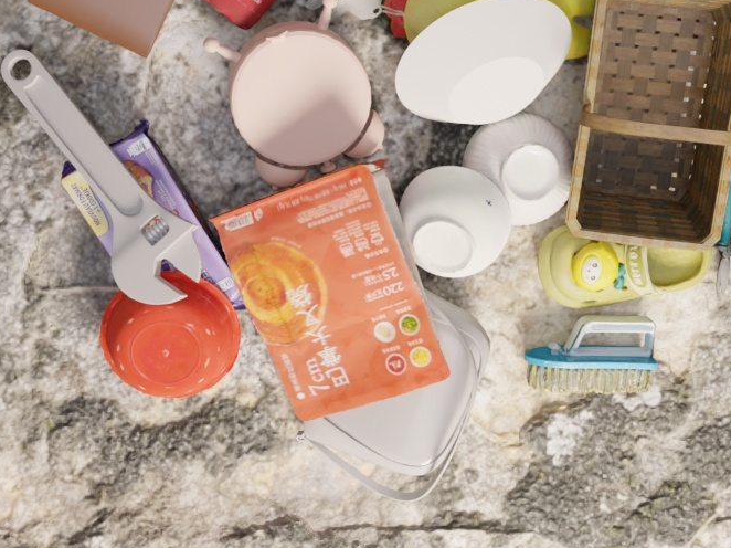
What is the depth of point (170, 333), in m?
0.92
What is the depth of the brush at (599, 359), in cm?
105.3
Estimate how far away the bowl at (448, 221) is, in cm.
98.6
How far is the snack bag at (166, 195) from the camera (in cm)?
97.1
